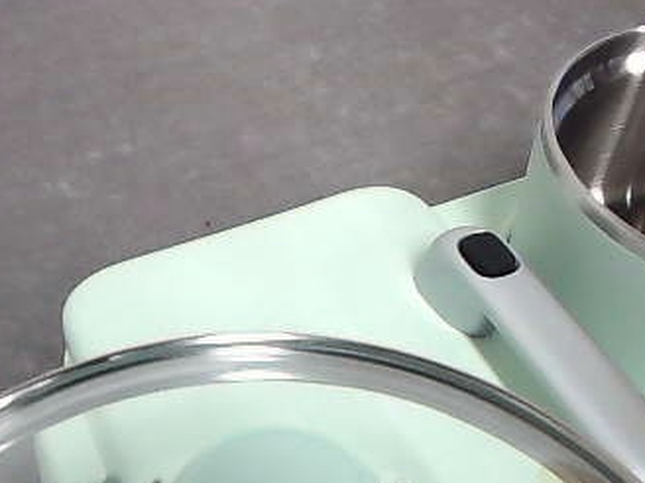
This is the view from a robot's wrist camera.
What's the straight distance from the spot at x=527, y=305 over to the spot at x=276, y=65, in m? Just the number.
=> 0.341
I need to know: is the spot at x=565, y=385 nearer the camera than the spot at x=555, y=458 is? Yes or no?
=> no
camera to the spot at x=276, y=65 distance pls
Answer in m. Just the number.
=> 0.600
